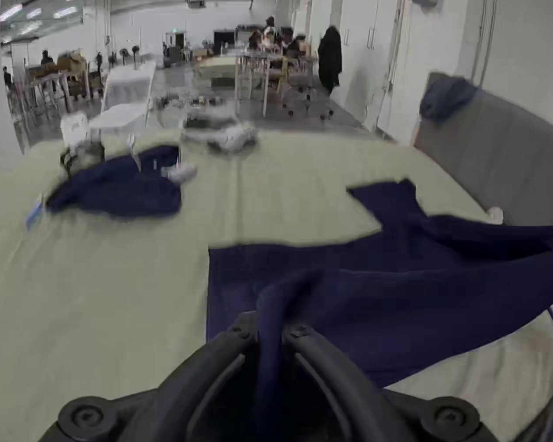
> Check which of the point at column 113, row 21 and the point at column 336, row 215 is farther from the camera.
The point at column 113, row 21
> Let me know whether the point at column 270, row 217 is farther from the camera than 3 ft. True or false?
False
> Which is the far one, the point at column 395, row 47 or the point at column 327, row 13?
The point at column 327, row 13
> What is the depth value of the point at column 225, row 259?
1.4 ft
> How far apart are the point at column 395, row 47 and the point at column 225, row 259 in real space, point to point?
9.0 ft
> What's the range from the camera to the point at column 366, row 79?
8.8 ft
